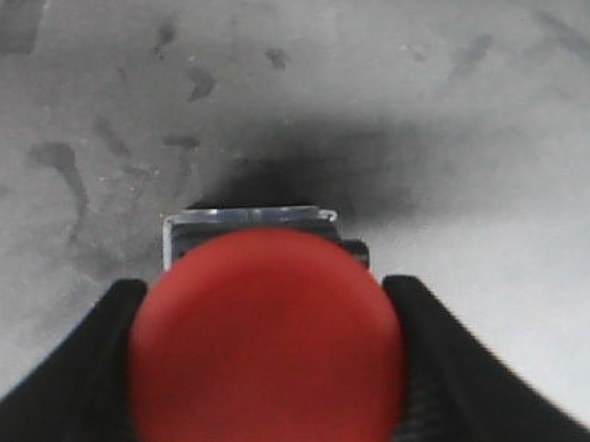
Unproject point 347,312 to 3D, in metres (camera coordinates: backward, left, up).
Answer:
(-0.099, -0.007, -0.012)

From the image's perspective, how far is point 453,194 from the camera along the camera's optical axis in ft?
0.58

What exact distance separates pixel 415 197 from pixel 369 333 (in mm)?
83

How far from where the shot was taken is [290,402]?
0.10 meters

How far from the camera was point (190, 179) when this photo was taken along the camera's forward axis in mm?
175

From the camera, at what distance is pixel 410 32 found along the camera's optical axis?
173mm

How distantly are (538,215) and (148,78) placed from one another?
9.8 cm

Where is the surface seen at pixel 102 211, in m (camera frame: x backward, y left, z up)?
(-0.174, 0.046, 0.002)

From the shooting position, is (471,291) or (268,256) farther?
(471,291)

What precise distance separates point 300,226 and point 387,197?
0.03m

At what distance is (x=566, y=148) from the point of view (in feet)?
0.58

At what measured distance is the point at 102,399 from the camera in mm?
86

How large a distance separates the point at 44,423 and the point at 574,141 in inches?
5.57

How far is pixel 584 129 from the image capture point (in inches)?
6.98

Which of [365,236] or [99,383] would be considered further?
[365,236]

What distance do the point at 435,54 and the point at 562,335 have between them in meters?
0.07

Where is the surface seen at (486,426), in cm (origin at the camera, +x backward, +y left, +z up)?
(-7.9, -2.0, -2.1)

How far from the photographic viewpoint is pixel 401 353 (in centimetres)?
10.1

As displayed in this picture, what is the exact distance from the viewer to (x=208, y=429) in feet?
0.32

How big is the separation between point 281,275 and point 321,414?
0.02m
